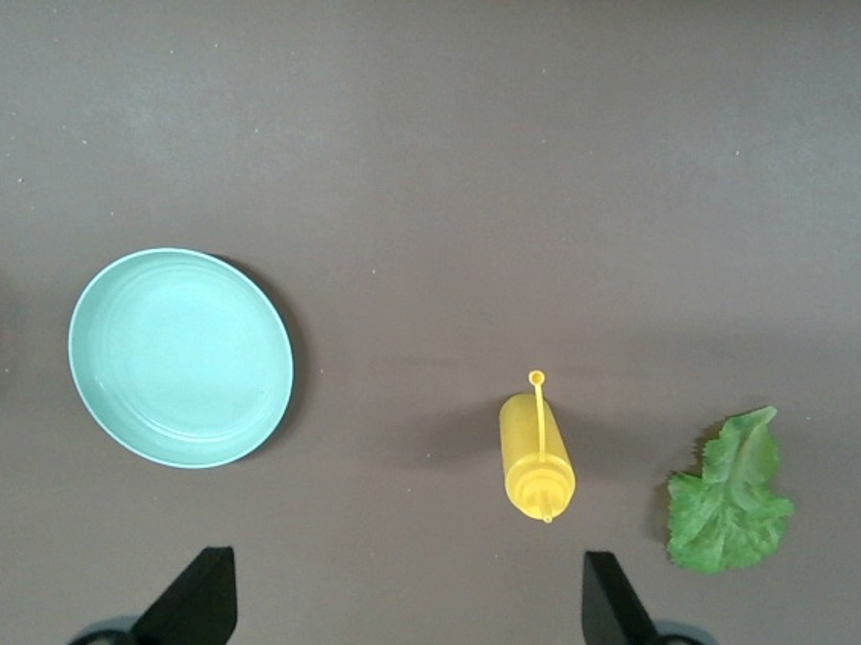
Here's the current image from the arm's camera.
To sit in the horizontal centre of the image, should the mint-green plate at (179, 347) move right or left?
Right.
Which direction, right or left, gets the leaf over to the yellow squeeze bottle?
Left.
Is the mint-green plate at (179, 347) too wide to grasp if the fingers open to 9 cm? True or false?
True.
